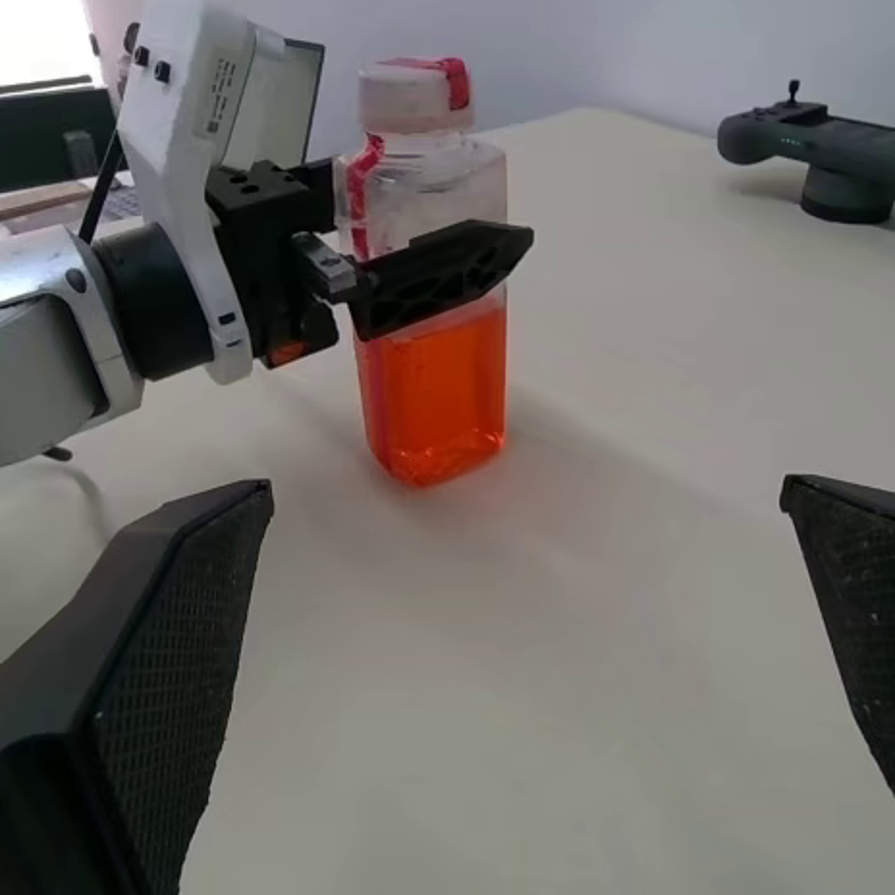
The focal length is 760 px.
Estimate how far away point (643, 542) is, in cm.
29.1
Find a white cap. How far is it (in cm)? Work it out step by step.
Location: (409, 95)
Endpoints: (361, 99), (469, 91)
Span in the image = sqrt((469 - 361)**2 + (99 - 91)**2) = 108 px
Actual span ~ 3.7 cm
Depth = focal length * actual span / span in the image = 760 * 3.7 / 108 = 26.0 cm
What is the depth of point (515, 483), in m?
0.324
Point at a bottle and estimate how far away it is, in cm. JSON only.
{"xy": [421, 176], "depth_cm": 25.7}
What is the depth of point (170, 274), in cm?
24.1
